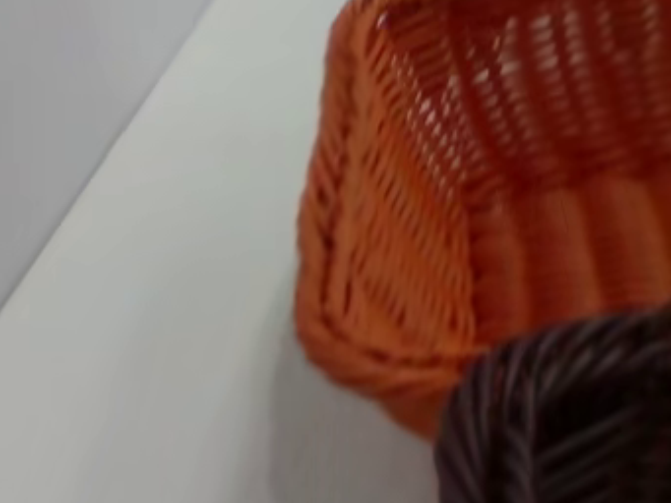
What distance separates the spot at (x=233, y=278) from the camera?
~53.4 cm

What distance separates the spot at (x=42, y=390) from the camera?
~51.0 cm

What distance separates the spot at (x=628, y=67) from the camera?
~52.1 cm

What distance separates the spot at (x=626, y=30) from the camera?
~51.8 cm

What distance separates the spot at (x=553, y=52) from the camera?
~52.1 cm

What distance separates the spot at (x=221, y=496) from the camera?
~44.7 cm

